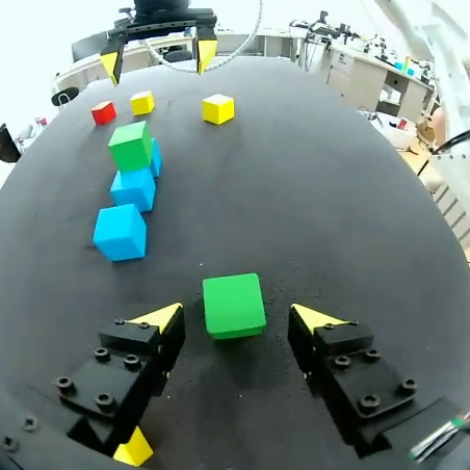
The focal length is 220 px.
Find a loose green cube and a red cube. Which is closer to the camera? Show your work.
Loose green cube: pixel (235, 304), depth ≈ 10.8 cm
Red cube: pixel (103, 111), depth ≈ 28.1 cm
Compare the depths: 10.8 < 28.1
Closer to the camera: loose green cube
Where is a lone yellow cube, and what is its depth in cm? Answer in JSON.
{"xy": [217, 109], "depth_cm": 25.0}
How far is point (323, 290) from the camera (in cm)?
14.2
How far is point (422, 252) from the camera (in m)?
0.156
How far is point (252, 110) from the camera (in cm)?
29.7
